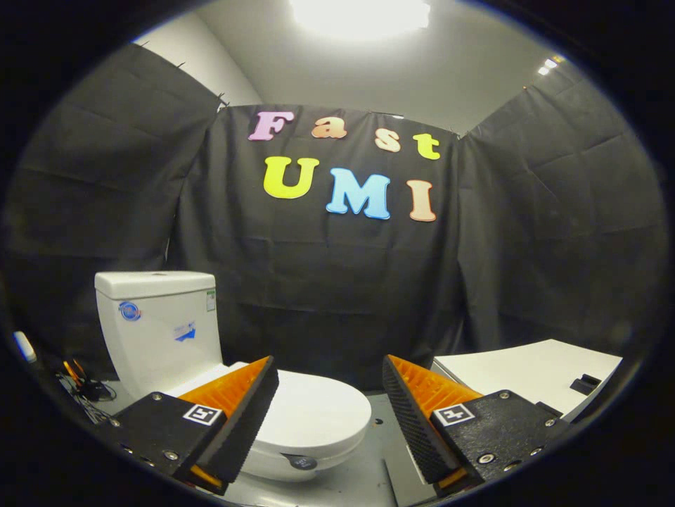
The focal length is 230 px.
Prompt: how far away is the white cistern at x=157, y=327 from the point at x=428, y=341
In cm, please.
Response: About 120.5 cm.

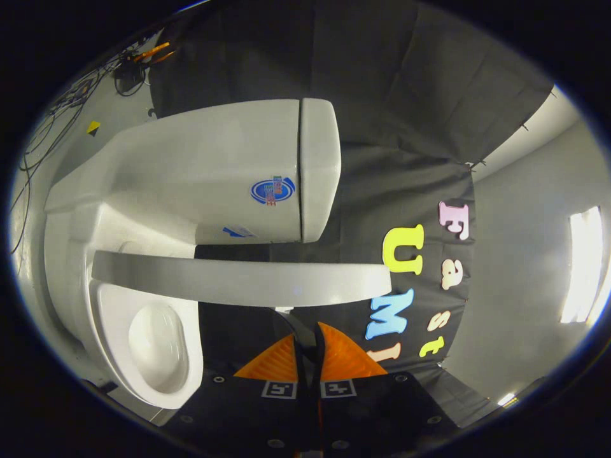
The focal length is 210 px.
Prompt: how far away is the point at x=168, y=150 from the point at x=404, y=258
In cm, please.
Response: About 112.2 cm.

